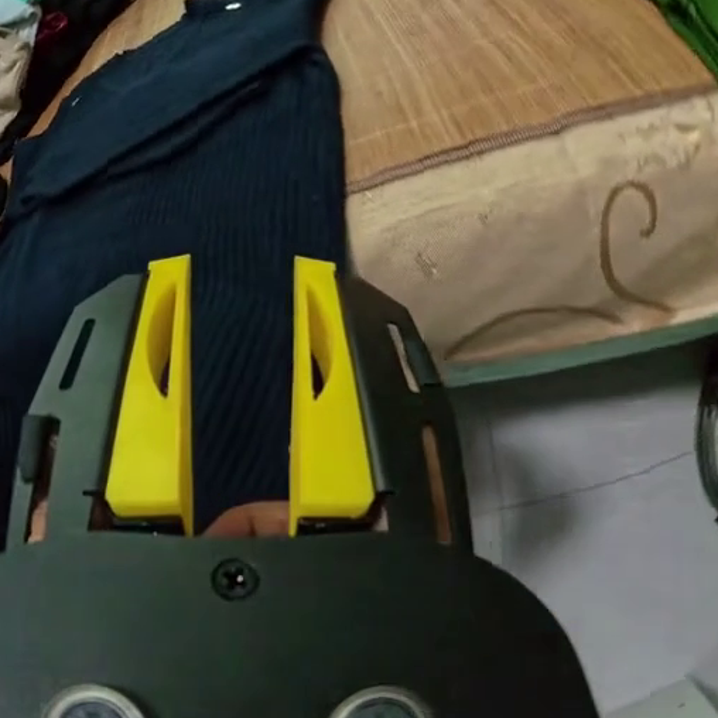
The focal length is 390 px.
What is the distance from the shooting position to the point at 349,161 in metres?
0.251

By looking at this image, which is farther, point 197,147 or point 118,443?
point 197,147

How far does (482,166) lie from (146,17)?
0.683 meters

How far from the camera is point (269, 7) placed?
12.23 inches

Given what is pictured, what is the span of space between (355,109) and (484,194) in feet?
0.405

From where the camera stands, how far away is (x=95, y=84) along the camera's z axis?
407 millimetres

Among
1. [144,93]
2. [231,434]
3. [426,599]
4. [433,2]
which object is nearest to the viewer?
[426,599]

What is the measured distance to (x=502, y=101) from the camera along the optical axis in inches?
9.15

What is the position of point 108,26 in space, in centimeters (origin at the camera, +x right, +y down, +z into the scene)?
(-47.9, -67.9, 49.3)

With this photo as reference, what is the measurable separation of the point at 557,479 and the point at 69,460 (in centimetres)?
75.9

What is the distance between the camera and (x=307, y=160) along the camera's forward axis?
248 millimetres

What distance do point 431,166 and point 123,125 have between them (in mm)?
344

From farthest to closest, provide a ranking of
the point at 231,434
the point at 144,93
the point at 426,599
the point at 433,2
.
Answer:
the point at 144,93 > the point at 433,2 > the point at 231,434 > the point at 426,599

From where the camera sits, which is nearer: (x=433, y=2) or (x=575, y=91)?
(x=575, y=91)

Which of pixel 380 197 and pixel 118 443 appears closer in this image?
pixel 118 443

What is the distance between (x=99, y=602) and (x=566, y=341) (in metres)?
0.338

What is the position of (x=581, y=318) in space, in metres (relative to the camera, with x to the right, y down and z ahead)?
(0.173, -0.023, 0.288)

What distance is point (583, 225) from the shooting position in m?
0.225

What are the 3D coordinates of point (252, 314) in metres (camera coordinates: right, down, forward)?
(-0.069, -0.028, 0.248)

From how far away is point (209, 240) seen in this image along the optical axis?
26.5 centimetres

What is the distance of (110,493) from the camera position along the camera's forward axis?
57 millimetres

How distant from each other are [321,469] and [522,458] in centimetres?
71.0

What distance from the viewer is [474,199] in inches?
8.97
